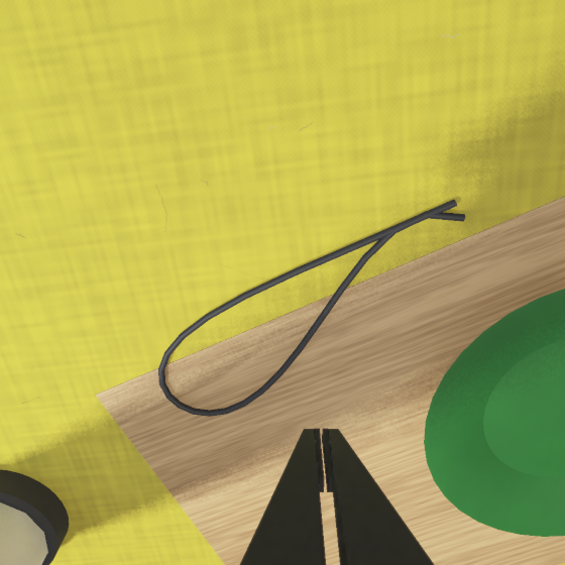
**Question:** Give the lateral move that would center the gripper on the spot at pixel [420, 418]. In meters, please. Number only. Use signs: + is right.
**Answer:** 0.077

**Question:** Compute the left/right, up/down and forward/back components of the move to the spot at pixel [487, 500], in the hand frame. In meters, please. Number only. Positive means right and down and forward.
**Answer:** (0.127, 0.143, 0.112)

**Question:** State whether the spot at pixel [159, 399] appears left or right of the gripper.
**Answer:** left

